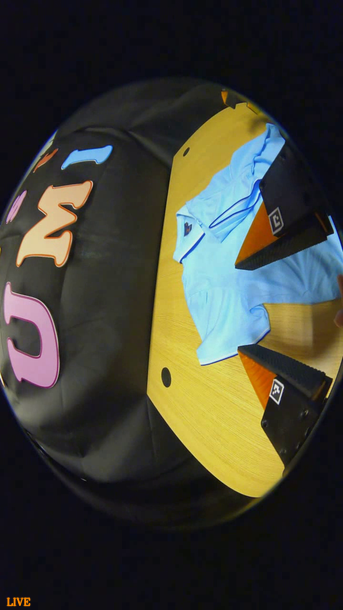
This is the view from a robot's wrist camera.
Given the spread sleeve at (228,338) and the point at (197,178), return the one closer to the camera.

The spread sleeve at (228,338)

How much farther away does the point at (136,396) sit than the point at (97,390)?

8 cm

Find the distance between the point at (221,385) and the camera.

20 cm

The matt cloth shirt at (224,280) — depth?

22 cm

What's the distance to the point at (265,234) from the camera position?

8 cm

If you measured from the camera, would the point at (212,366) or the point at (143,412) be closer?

The point at (212,366)

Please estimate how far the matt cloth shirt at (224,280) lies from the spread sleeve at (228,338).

9 cm

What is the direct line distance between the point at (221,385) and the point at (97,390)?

40 cm

